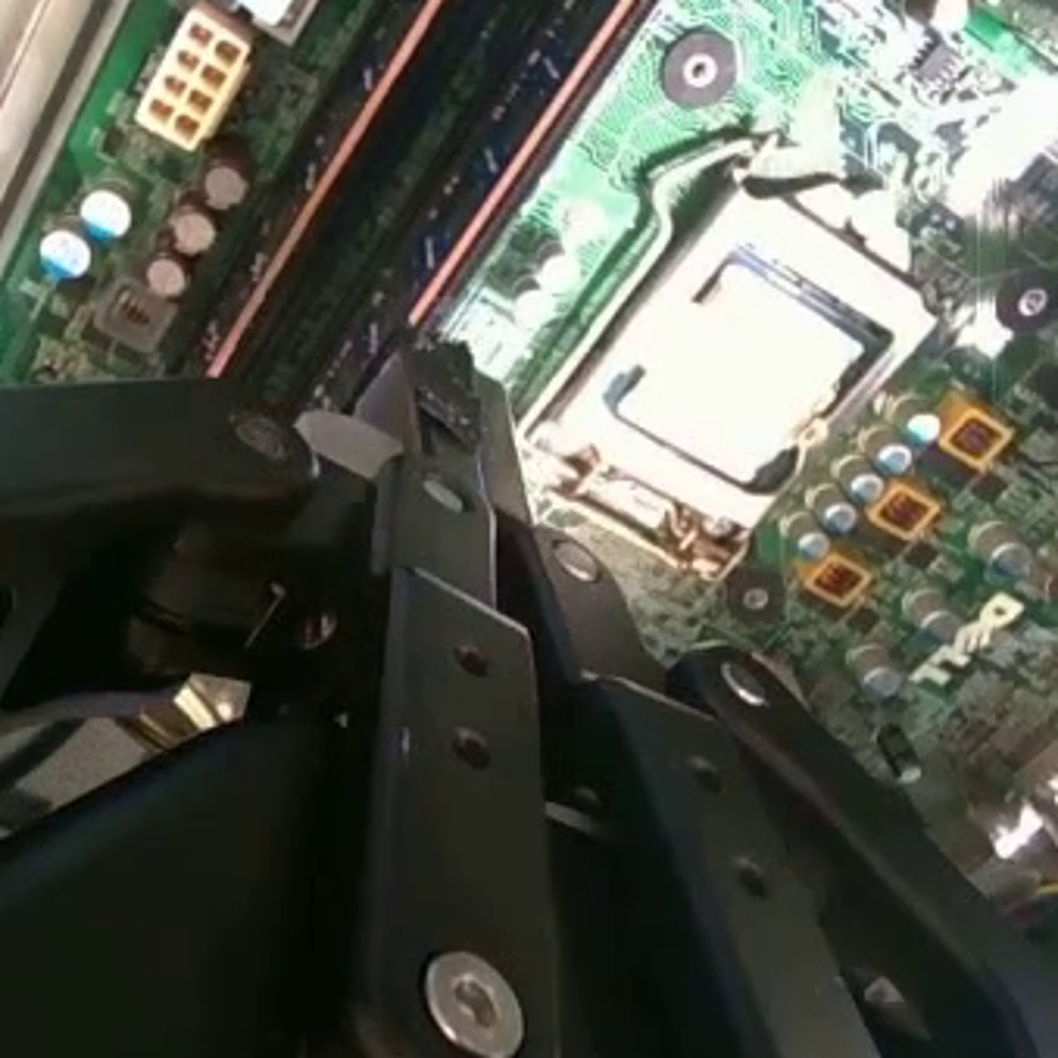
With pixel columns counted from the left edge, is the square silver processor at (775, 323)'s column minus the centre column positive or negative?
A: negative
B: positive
B
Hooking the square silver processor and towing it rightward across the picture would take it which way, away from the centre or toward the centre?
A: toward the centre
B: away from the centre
B
